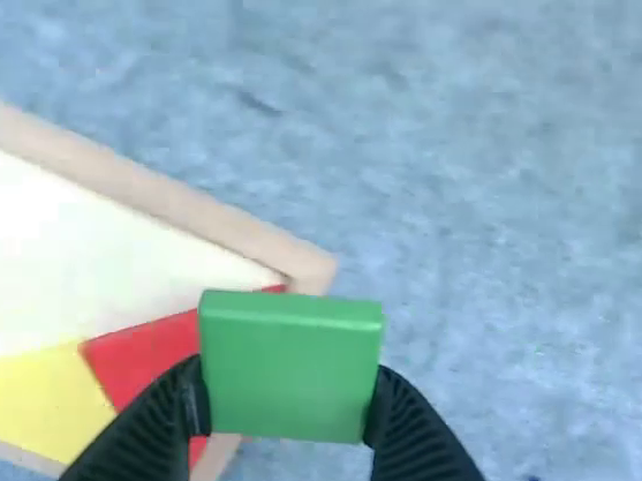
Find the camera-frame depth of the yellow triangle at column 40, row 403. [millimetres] About 171 mm.
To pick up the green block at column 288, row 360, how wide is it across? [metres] About 0.038 m.
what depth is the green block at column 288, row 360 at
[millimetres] About 112 mm.
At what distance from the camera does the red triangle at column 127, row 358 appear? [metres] About 0.164 m.
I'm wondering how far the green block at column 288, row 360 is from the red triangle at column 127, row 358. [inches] About 2.9 in.
